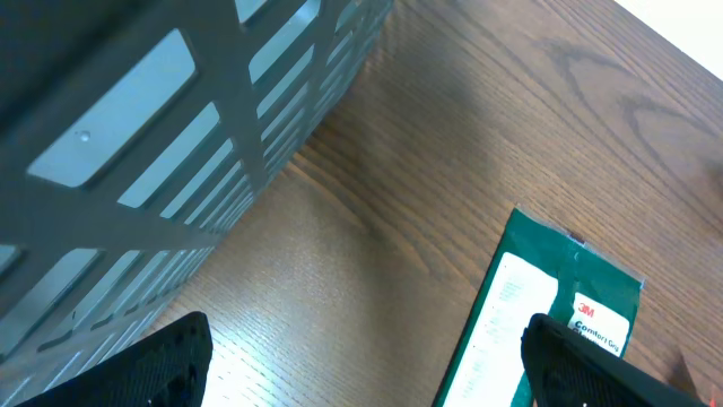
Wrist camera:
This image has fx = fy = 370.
**Question:** For this image, determine the depth of point (x=677, y=358).
1. 32.0 cm
2. 18.9 cm
**Answer:** 1.

**Question:** Which is nearer to the camera, would you say: point (x=531, y=67) or point (x=347, y=273)?
1. point (x=531, y=67)
2. point (x=347, y=273)
**Answer:** 2.

**Question:** Compare point (x=639, y=228) with point (x=241, y=259): which one is closer to the camera?
1. point (x=241, y=259)
2. point (x=639, y=228)
**Answer:** 1.

**Question:** Report the depth value at point (x=482, y=357).
1. 96.6 cm
2. 15.3 cm
3. 52.3 cm
4. 28.3 cm
**Answer:** 4.

**Question:** Guess how far point (x=323, y=119) is from the lens.
1. 30.0 cm
2. 58.6 cm
**Answer:** 1.

